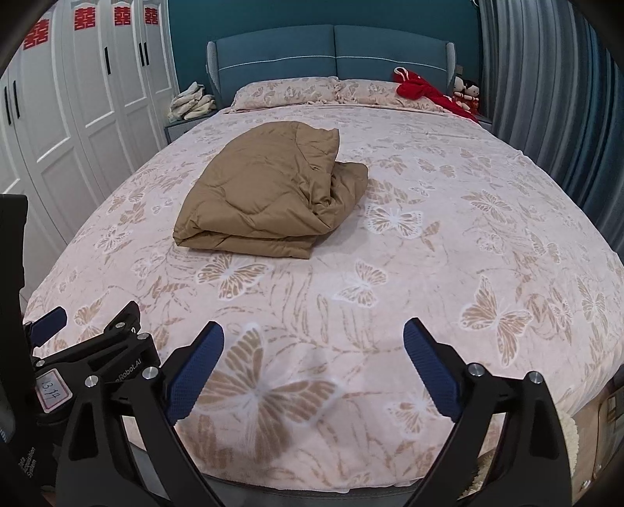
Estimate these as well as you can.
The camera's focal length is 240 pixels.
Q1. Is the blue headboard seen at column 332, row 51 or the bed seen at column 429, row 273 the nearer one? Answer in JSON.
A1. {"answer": "bed"}

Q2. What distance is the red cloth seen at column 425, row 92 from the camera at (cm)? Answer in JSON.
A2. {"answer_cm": 114.4}

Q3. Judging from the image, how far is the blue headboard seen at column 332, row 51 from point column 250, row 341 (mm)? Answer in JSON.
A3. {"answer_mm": 1867}

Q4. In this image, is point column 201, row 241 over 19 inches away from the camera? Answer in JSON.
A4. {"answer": false}

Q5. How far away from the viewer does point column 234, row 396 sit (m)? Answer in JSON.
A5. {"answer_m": 0.206}

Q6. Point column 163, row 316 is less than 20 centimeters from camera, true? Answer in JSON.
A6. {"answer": false}

